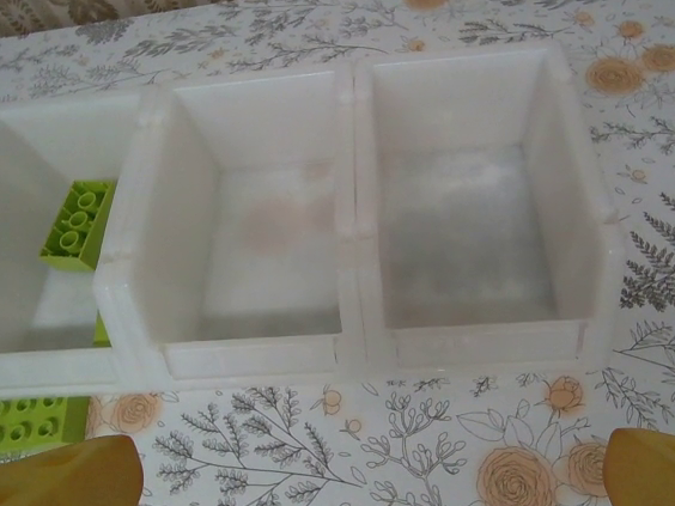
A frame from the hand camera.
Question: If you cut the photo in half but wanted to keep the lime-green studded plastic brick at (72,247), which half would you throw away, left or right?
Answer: Right.

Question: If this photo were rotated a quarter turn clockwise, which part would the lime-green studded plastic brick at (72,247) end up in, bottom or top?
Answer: Top.

